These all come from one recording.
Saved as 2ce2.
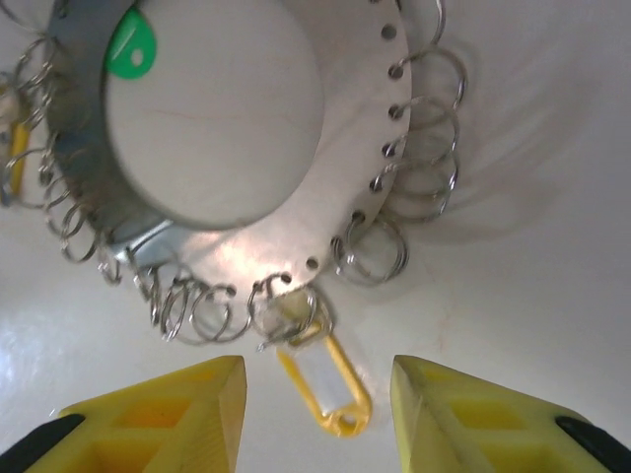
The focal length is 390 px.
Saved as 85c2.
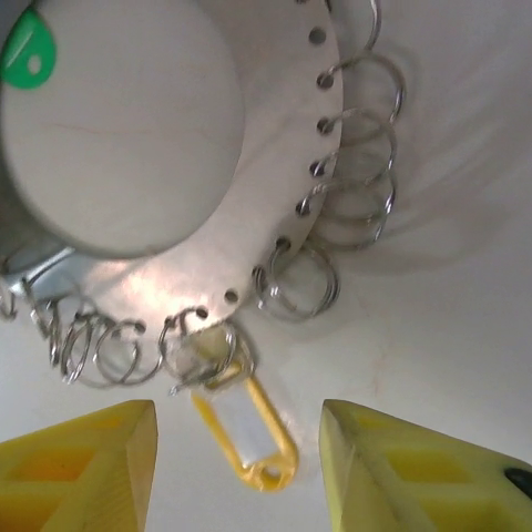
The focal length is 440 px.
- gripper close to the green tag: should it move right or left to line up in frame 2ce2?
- Left.
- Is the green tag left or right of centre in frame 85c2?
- Left.
